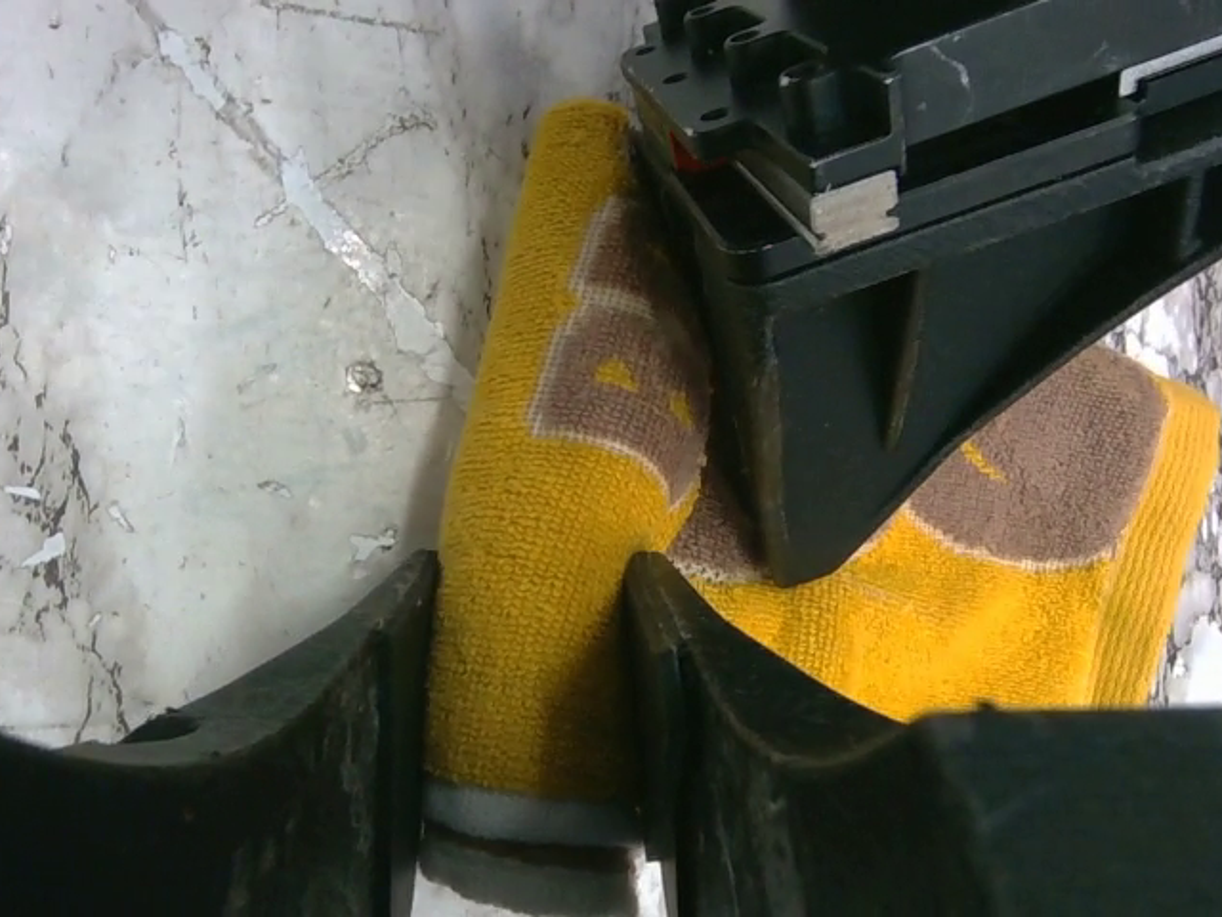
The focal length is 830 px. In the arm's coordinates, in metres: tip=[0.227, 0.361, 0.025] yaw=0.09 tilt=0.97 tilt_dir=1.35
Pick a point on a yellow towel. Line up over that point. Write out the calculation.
Yellow towel: pixel (997, 602)
Going straight down, the gripper lands at: (535, 566)
Offset right in the picture ≈ 0.109 m
Offset up in the picture ≈ -0.012 m
Picture right, in the arm's axes = (cos(yaw), sin(yaw)) = (cos(0.09), sin(0.09)) = (0.996, 0.090)
Picture up, in the arm's axes = (-sin(yaw), cos(yaw)) = (-0.090, 0.996)
Move = offset right · picture right + offset up · picture up = 0.109 · (0.996, 0.090) + (-0.012) · (-0.090, 0.996) = (0.110, -0.002) m
Goal = tip + move = (0.227, 0.361) + (0.110, -0.002) = (0.337, 0.359) m
Length of the move = √(0.110² + (-0.002)²) = 0.110 m
Lined up before moving (within 0.02 m)? 0.110 ≥ 0.02, so no
